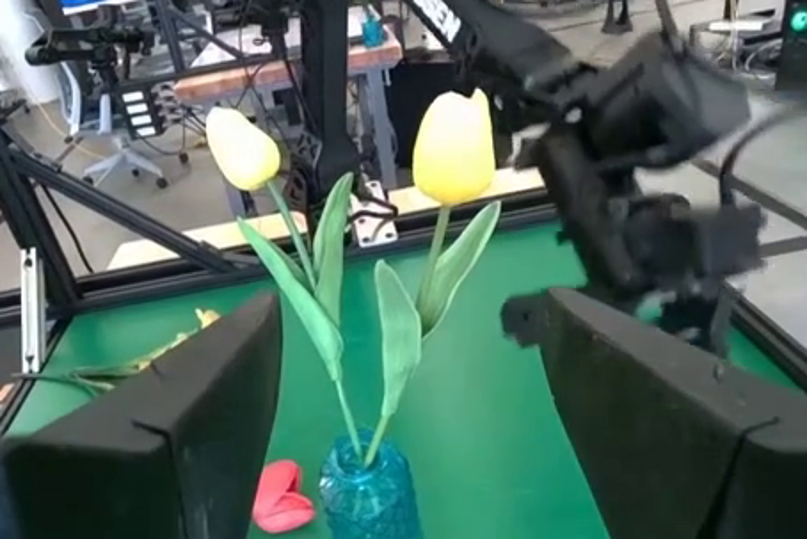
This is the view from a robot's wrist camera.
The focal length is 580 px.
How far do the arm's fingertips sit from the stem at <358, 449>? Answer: Around 23.8 centimetres, I'd say.
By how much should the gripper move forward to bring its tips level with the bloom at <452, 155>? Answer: The bloom at <452, 155>: 12.9 centimetres.
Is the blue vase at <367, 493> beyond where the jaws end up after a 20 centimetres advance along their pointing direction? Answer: no
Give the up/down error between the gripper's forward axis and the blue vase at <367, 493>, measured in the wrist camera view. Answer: Nudge it 18.7 centimetres down.
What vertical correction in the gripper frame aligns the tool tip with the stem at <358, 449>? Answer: Go 17.6 centimetres down.
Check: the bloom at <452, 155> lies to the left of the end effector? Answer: no
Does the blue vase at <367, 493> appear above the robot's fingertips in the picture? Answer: No.
